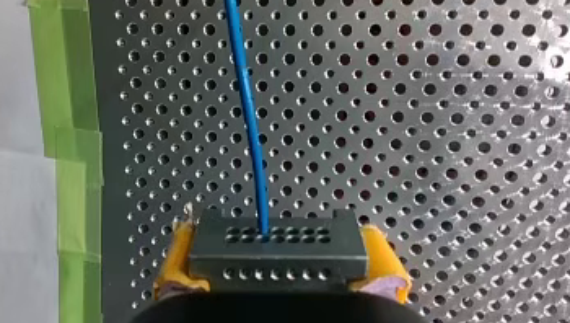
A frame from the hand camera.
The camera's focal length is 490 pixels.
[request] Assess if the surface at <103, 265> is at a larger distance from the camera than the surface at <505, 95>.
[reply] yep
[request] I need to know: is the surface at <548, 8> over 24 cm from the camera?
[reply] yep
[request] Distance, the surface at <517, 90> to the surface at <548, 8>?
[reply] around 5 cm
[request] The surface at <517, 90> is how far from the camera?
[reply] around 34 cm
